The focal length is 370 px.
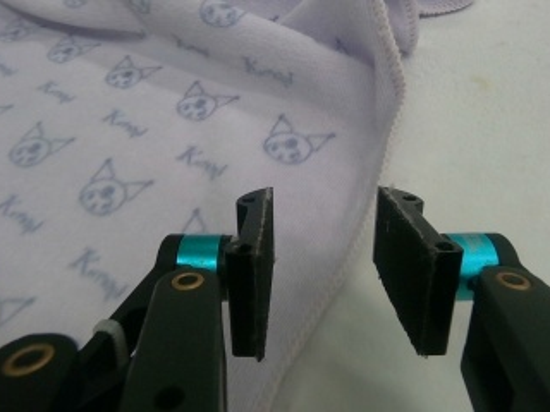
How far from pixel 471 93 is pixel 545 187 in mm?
55

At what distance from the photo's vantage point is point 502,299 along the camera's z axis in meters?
0.06

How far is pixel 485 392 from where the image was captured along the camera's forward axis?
6.4 cm

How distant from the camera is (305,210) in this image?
0.13 m

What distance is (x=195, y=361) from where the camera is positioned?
0.05 m

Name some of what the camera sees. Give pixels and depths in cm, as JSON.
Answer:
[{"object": "towel", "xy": [97, 129], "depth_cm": 17.9}]

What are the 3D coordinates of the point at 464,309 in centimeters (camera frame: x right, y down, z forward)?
(5.0, 2.7, 9.5)

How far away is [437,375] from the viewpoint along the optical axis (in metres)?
0.11

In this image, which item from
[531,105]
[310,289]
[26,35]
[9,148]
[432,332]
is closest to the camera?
[432,332]

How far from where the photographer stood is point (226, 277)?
2.99 inches

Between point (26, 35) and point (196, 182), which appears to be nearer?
point (196, 182)

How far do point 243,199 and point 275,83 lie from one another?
94mm

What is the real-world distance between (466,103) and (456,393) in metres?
0.12

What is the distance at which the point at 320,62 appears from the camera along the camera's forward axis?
0.16 meters

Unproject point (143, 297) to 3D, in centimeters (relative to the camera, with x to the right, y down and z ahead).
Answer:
(-2.5, 1.8, 7.2)

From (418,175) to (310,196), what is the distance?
46mm

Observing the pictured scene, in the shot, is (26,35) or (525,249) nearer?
(525,249)

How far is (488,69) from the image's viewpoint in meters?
0.17
